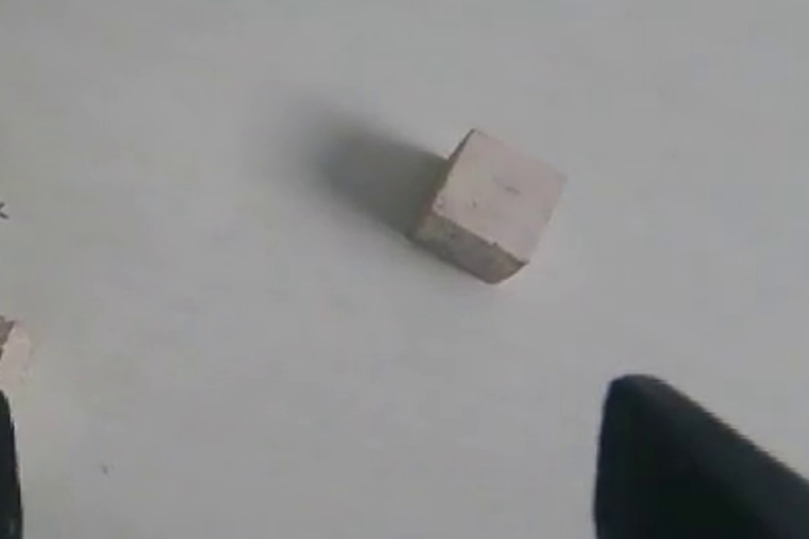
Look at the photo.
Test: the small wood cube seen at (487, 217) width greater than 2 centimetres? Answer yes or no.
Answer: Yes
